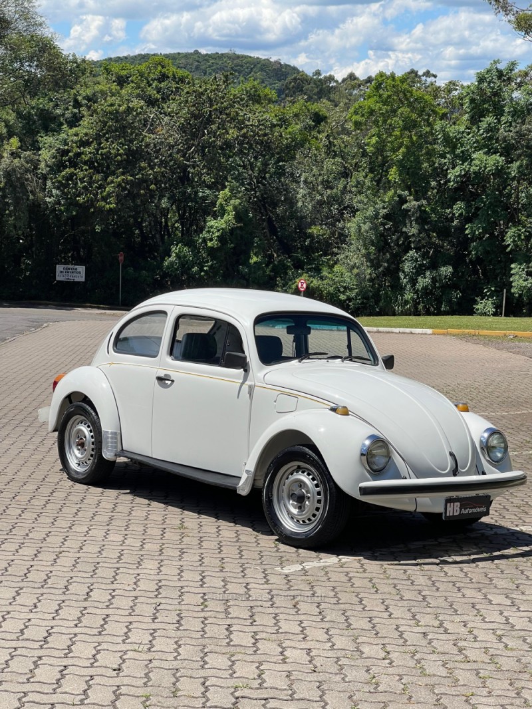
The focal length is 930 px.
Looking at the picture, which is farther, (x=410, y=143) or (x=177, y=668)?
(x=410, y=143)

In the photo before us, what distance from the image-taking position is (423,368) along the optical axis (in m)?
19.5

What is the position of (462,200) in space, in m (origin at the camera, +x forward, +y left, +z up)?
(44.19, -9.33, 7.31)

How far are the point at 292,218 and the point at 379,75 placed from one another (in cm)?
911

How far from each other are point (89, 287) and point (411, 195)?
1737cm

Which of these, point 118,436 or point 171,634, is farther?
point 118,436

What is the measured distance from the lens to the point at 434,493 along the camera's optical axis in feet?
21.0

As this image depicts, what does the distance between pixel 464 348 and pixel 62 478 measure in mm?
17031

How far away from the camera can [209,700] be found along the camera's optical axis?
13.7 feet

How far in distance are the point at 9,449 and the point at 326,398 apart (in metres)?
4.78

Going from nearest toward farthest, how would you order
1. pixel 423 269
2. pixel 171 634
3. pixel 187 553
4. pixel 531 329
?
1. pixel 171 634
2. pixel 187 553
3. pixel 531 329
4. pixel 423 269

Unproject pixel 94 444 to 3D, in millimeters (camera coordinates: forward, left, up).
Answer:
(8398, 1551, -813)

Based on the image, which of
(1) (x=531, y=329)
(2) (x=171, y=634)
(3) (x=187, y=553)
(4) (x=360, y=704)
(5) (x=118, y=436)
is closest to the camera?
(4) (x=360, y=704)

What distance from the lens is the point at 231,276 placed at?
156 ft

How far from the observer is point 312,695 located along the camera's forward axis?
4.26 meters

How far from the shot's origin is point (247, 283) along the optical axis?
4709 cm

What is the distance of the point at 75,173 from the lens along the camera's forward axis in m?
44.9

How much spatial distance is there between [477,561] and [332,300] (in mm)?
40200

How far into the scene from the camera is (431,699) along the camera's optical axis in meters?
4.26

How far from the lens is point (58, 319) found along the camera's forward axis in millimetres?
33719

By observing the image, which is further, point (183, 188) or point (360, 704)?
point (183, 188)

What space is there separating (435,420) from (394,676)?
2597 mm

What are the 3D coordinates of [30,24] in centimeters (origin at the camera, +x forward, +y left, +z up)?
(5334, 1351, 1892)
